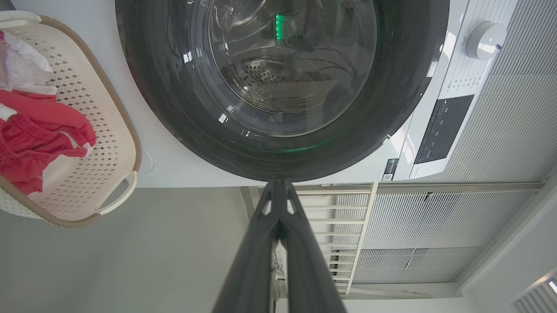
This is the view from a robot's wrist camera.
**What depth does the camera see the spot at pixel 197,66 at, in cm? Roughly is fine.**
38 cm

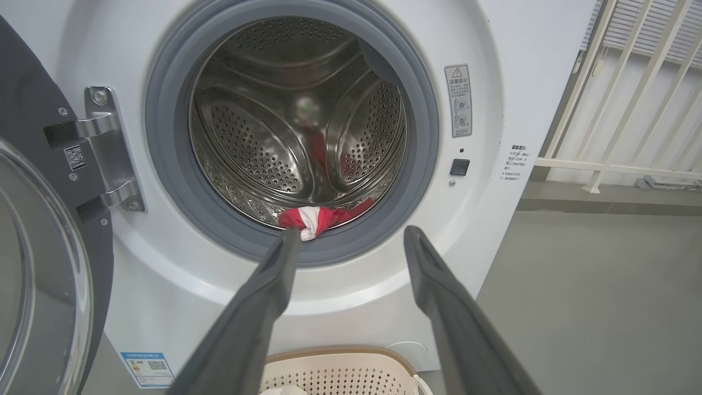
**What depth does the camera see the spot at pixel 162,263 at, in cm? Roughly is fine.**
35 cm

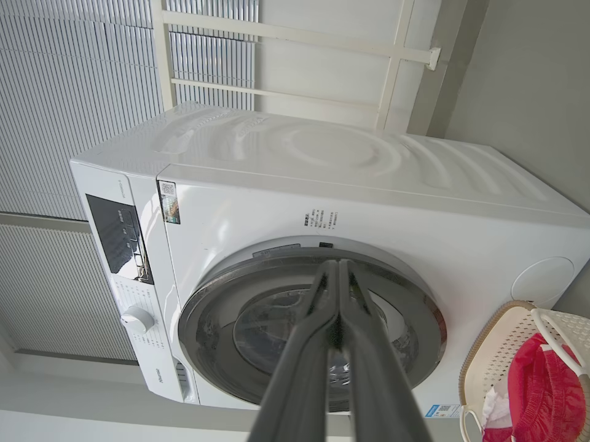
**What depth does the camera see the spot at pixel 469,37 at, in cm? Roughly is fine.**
95 cm

